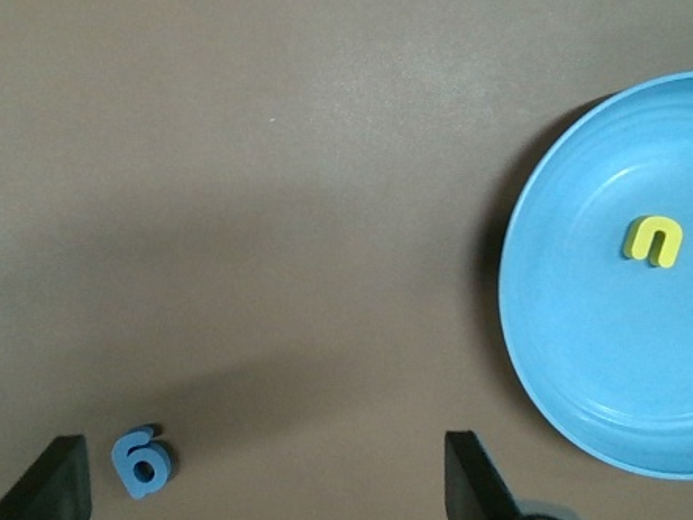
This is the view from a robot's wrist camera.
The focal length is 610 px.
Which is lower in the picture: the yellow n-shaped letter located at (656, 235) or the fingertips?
the fingertips
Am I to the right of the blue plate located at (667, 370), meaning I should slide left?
no
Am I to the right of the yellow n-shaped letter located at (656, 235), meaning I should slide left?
no
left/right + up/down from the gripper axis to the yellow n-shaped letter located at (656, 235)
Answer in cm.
right by 18.7 centimetres, then up by 3.7 centimetres
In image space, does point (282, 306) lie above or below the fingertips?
above
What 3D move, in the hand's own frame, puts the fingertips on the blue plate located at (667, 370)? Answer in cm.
right by 19.6 centimetres, then down by 3.3 centimetres, then forward by 13.7 centimetres
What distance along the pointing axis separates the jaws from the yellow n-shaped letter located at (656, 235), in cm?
14.0 centimetres
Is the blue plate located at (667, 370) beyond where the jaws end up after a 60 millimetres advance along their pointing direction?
yes
